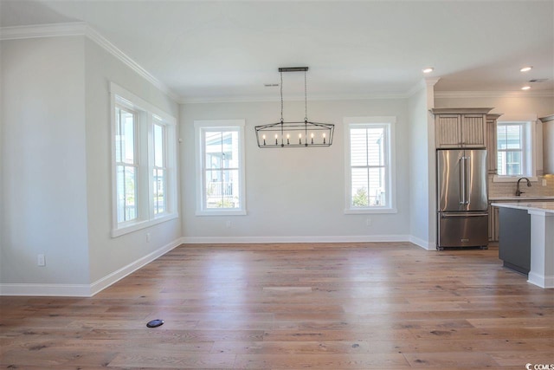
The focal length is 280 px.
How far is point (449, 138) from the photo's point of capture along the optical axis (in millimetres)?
4816

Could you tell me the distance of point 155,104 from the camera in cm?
456

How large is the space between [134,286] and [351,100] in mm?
4745

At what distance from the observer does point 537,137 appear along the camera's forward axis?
5.41 m

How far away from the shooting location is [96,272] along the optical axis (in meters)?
3.11

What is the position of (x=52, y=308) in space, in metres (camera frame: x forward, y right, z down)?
(2.73, -2.18, 1.20)

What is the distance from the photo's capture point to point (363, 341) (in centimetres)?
211

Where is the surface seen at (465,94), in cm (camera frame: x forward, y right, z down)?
(538, 361, -172)

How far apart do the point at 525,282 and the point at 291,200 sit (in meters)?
3.55

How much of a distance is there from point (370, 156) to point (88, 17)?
480 centimetres

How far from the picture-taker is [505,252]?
3750 millimetres

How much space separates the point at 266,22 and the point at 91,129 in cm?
220

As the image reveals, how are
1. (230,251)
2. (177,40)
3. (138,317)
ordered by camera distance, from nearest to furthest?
(138,317) < (177,40) < (230,251)

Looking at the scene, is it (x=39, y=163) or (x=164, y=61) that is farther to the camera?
(x=164, y=61)

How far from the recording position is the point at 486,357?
190 cm

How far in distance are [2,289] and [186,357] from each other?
2591mm

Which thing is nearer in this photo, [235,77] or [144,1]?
[144,1]

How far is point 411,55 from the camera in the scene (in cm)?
378

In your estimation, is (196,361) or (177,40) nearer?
(196,361)

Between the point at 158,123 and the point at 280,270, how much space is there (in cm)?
332

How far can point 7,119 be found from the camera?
2967 millimetres

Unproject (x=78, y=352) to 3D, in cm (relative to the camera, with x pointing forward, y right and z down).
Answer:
(204, -144, 121)

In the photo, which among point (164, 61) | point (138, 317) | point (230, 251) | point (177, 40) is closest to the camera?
point (138, 317)
